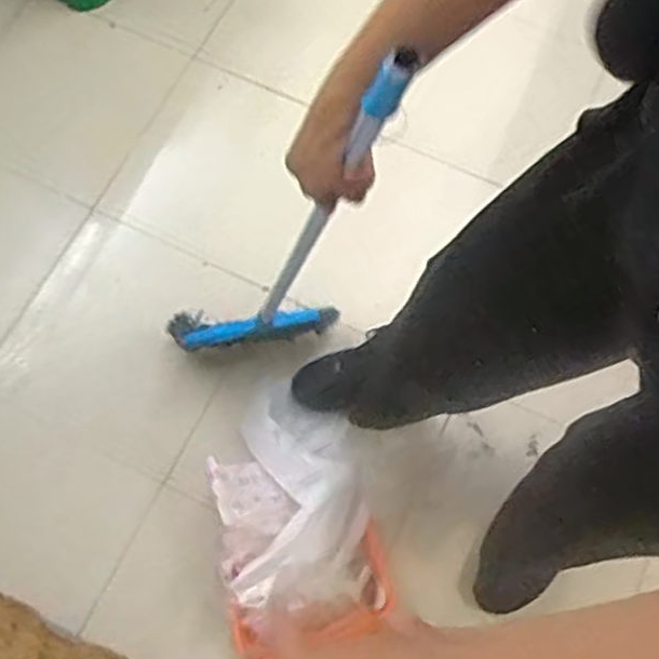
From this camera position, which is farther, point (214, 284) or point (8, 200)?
point (8, 200)

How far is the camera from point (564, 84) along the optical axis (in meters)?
1.25

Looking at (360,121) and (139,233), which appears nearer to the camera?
(360,121)

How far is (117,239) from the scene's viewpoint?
1496 millimetres

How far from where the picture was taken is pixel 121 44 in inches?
64.16

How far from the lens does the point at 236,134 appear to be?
1542 mm

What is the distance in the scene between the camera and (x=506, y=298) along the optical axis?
80.9 cm

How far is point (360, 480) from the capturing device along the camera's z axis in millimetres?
1298

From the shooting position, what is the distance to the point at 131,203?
149.5 cm

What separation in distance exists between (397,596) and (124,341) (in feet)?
2.22

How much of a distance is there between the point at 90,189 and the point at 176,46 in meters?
0.36

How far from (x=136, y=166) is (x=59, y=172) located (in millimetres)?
285

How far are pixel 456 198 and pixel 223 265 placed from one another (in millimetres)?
481

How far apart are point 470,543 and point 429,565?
75 mm

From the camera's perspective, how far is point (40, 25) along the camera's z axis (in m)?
1.58

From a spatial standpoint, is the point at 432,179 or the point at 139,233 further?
the point at 139,233

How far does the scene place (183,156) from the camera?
4.957 feet

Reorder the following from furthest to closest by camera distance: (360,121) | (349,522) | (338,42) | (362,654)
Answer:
1. (338,42)
2. (349,522)
3. (360,121)
4. (362,654)

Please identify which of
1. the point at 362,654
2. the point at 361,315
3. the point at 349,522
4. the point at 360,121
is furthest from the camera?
the point at 361,315

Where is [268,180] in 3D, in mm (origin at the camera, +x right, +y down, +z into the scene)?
(-120, -292, 1559)

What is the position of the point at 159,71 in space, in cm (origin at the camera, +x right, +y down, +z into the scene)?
(-36.5, -55.3, 170.2)

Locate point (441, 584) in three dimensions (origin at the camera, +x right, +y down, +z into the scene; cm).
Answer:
(17.8, 40.6, 127.1)

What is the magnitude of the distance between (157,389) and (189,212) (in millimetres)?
348
